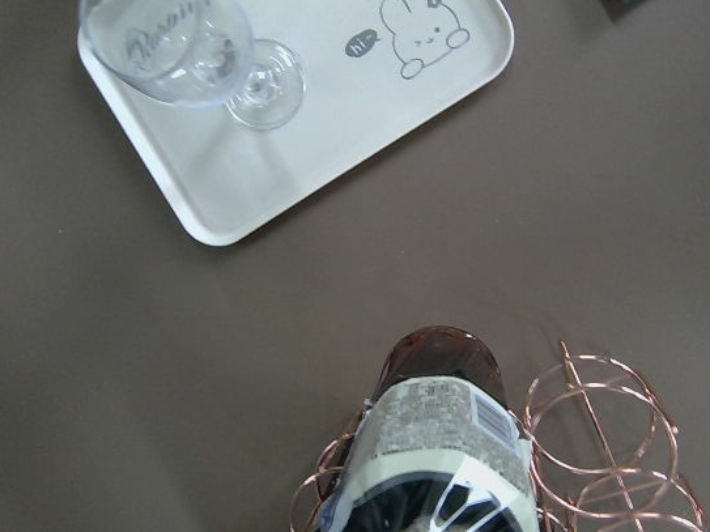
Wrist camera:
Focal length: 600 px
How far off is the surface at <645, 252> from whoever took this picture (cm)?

46.7

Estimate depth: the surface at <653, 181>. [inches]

18.1

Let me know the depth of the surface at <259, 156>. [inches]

19.9

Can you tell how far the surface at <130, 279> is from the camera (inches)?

21.2

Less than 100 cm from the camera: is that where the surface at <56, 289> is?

yes

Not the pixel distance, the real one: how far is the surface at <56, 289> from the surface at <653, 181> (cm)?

51.3

